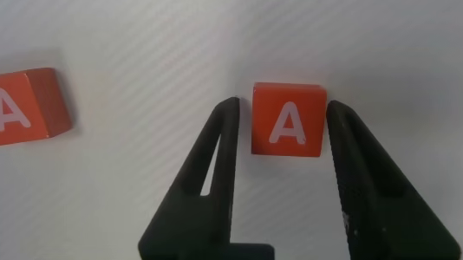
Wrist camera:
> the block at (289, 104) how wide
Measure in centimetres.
2.8 centimetres
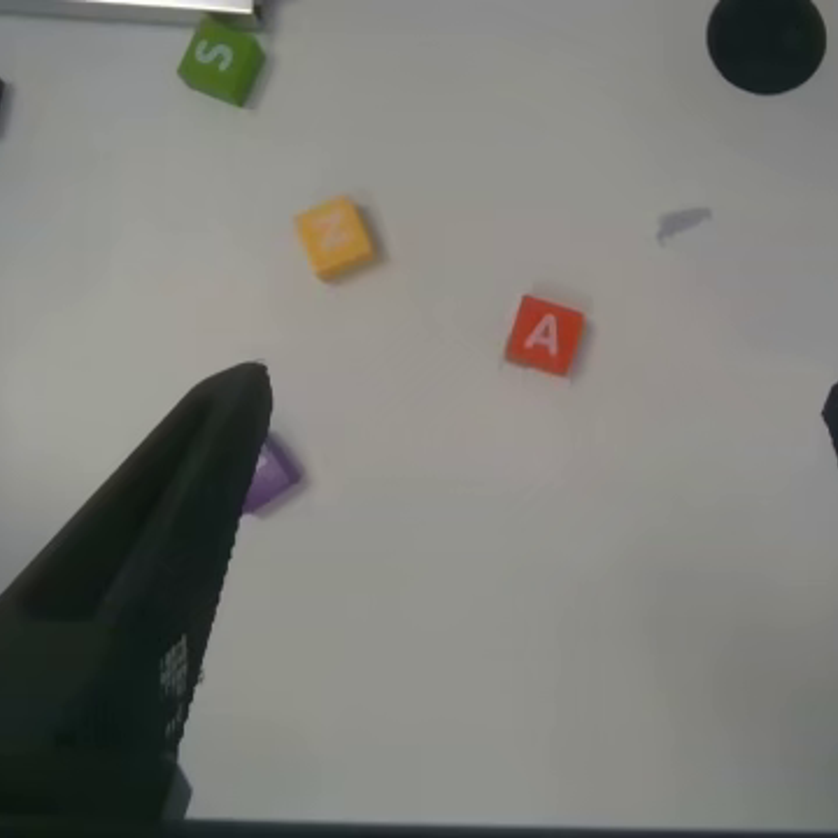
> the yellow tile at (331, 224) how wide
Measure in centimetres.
3.0 centimetres
